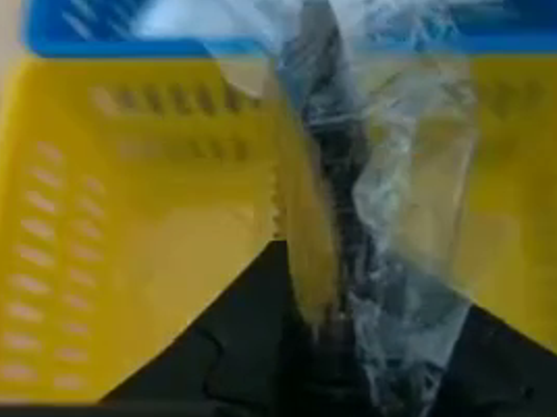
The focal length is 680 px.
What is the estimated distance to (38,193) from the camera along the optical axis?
16.3cm

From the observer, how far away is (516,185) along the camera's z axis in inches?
7.89

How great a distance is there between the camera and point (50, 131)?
0.167 metres

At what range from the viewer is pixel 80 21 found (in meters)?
0.174

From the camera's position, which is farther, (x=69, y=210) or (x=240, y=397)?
(x=69, y=210)

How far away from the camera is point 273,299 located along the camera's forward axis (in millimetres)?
83

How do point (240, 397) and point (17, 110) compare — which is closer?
point (240, 397)

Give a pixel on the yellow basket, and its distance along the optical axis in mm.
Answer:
[150,233], 206 mm

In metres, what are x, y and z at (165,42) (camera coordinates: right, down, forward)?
(-0.028, -0.041, 0.161)

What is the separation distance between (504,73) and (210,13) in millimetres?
76

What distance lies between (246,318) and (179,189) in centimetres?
13.7

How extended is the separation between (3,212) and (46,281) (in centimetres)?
2.3

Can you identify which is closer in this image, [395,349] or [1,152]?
[395,349]

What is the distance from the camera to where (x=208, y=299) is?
198 millimetres

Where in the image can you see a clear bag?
(362,171)

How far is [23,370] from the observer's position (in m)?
0.155

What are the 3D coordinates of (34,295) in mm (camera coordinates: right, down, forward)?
(-58, 21, 160)

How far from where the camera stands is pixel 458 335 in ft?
0.239

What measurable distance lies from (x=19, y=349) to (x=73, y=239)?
0.111ft
